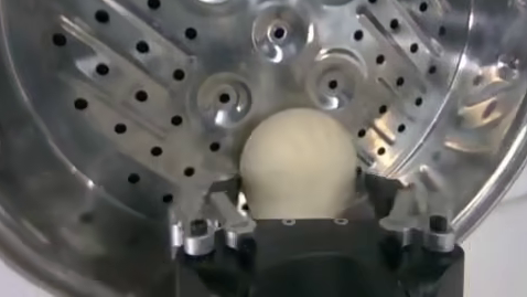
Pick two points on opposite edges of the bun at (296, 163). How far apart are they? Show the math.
Physical span ≈ 7.4 cm
Edge pixels: (242, 163), (357, 163)
Span in the image = 357 − 242 = 115 px
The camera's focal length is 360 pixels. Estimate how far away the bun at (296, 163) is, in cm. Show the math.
Distance = focal length × physical span ÷ span in the image = 360 × 7.4 ÷ 115 = 23.2 cm
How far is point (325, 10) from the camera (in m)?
0.224
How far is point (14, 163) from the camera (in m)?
0.165
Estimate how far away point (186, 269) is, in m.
0.136
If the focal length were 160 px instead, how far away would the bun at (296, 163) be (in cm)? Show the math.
Distance = focal length × physical span ÷ span in the image = 160 × 7.4 ÷ 115 = 10.3 cm
